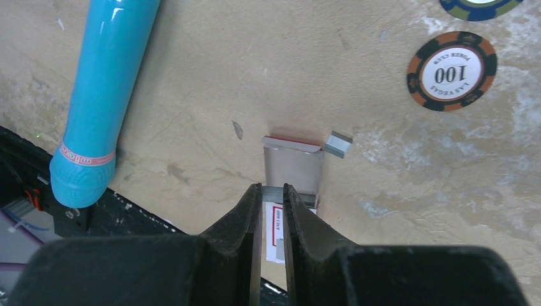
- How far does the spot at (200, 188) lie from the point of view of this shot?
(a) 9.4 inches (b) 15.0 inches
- a
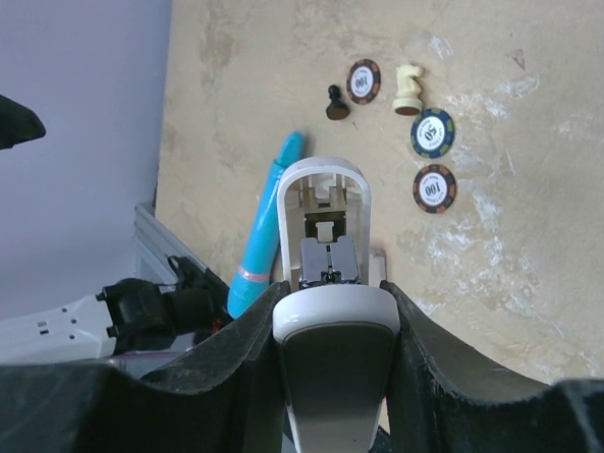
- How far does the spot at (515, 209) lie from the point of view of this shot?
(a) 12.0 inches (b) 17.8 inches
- a
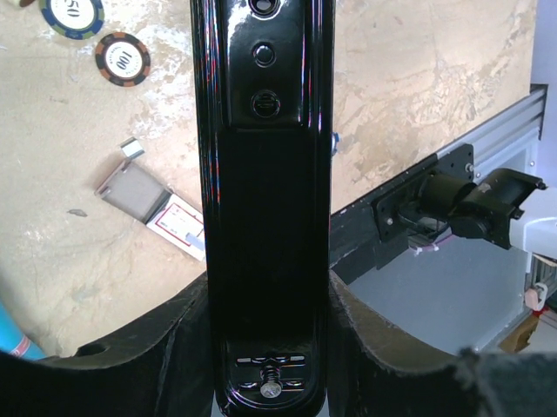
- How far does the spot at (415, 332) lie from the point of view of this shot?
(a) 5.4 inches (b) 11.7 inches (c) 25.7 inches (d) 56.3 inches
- c
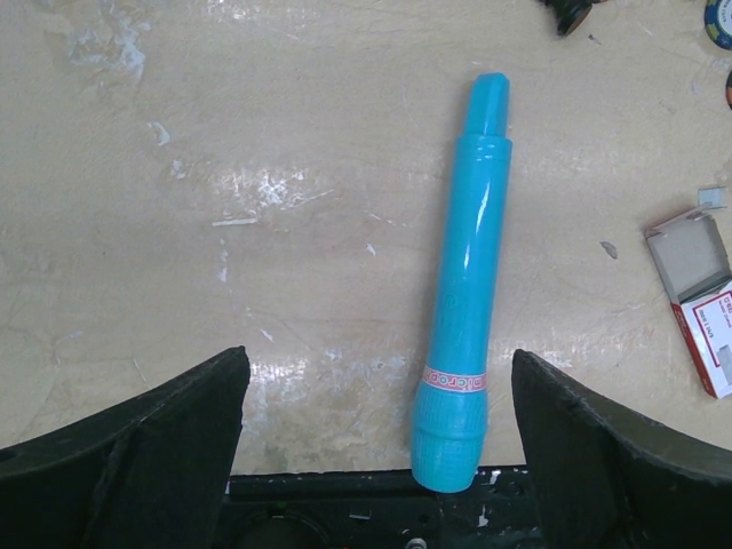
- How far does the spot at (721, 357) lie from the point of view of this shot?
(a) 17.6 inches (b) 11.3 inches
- b
